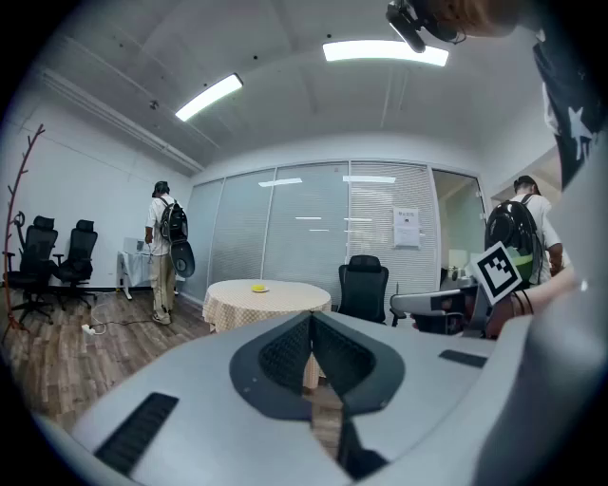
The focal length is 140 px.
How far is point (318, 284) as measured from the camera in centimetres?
164.8

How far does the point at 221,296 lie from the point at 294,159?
199.9cm

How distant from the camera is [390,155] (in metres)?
1.600

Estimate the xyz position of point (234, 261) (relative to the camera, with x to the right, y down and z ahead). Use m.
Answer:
(-1.075, 0.287, 2.001)

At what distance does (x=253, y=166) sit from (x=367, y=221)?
1983 mm

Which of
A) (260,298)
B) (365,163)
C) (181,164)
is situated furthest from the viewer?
(181,164)

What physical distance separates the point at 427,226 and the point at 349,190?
1.057 meters

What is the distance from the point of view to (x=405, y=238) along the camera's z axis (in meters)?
1.443

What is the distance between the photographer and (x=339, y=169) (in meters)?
1.775

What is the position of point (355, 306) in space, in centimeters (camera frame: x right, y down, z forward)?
(50.1, 64.5, 133.3)

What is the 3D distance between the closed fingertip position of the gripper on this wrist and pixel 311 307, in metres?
0.771

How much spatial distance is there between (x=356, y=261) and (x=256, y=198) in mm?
1644

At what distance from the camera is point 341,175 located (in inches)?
69.11

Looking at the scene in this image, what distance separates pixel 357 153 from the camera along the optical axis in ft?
5.665

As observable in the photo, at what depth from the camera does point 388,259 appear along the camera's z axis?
1.478m

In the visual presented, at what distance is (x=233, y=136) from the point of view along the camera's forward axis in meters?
2.402

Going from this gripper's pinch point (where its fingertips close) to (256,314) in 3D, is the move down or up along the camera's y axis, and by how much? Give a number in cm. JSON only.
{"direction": "down", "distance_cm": 32.1}

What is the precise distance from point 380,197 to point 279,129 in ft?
6.781

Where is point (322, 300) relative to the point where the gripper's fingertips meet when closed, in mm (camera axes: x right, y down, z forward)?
(109, 360, 861)

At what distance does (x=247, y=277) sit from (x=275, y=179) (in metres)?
1.485

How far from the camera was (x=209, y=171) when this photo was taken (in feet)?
8.092

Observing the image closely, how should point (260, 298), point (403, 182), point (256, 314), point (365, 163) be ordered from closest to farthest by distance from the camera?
point (256, 314) < point (260, 298) < point (403, 182) < point (365, 163)

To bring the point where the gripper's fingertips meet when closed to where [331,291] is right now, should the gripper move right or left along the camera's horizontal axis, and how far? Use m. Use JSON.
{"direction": "right", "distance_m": 0.282}

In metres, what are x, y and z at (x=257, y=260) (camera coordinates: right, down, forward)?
(-0.660, 0.250, 1.897)

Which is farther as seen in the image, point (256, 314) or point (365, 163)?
point (365, 163)

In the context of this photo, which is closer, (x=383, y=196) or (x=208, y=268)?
(x=383, y=196)

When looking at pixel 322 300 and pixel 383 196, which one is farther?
pixel 383 196
